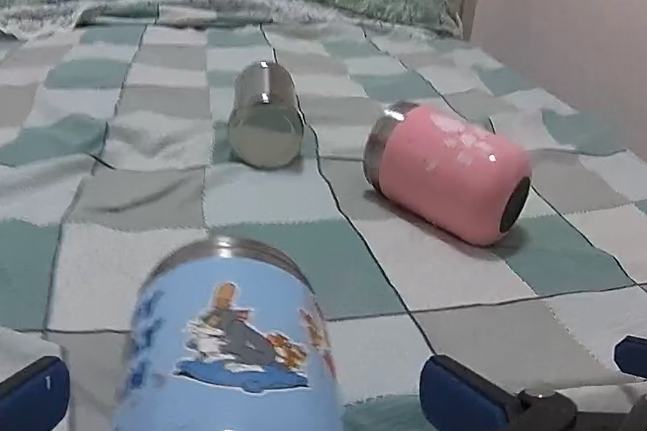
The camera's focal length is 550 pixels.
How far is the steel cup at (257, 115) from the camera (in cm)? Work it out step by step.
Real size ≈ 5.9 cm
Edge pixels: (229, 118), (300, 111)
Apparent size = √((300 - 229)² + (118 - 111)²) = 71 px
Distance = focal length · real size / apparent size = 550 · 5.9 / 71 = 45.7 cm
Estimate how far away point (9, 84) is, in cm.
61.3
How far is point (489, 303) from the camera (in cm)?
31.7
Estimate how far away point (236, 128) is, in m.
0.453
